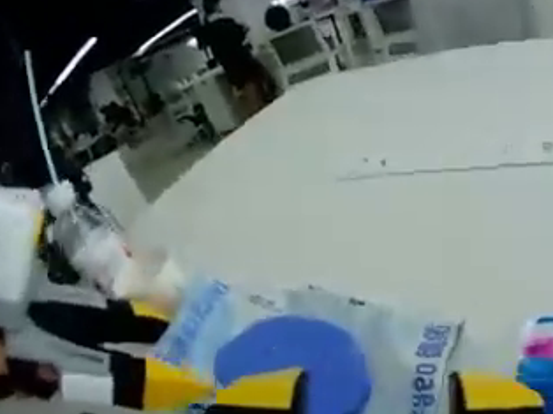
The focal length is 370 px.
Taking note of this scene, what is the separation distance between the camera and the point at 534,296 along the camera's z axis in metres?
0.19

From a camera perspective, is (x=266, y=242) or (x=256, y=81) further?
(x=256, y=81)

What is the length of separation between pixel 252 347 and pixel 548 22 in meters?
3.06

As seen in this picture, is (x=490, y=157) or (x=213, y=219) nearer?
(x=490, y=157)

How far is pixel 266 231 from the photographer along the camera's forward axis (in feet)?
1.43

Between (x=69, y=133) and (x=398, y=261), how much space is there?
6.14 metres

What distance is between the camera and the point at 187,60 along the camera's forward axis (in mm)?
5110

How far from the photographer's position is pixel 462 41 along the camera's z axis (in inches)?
40.91

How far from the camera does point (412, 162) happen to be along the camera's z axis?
1.354 ft

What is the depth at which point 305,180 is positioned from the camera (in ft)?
1.66

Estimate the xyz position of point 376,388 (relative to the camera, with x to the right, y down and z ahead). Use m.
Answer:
(0.054, 0.108, 0.196)

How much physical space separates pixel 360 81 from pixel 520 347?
2.598 ft

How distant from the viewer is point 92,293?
0.26 meters

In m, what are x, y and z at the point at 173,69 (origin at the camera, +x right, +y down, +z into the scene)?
(-1.633, -2.006, 5.164)

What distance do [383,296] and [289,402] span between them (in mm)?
195

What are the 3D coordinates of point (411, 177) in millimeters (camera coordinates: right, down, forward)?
(148, -34, 390)

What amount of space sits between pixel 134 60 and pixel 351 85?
529.3cm

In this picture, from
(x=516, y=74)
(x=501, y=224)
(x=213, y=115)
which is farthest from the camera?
(x=213, y=115)

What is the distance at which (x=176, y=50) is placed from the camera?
16.493 feet

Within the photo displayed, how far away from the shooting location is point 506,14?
35.25 inches

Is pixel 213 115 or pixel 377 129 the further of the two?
pixel 213 115

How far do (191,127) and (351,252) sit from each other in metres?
4.88

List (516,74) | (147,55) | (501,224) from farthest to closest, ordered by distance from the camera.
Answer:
(147,55), (516,74), (501,224)
